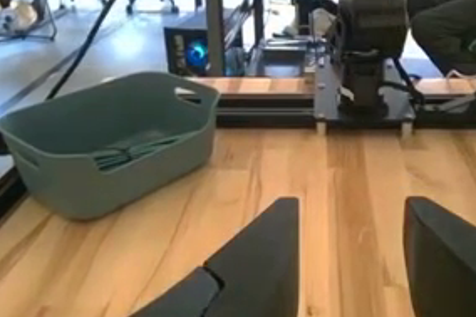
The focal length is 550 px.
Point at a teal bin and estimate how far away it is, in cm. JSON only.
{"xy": [143, 111], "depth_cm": 66.8}
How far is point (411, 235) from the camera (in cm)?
9.9
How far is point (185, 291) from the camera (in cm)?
6.8
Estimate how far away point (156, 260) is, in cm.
46.6
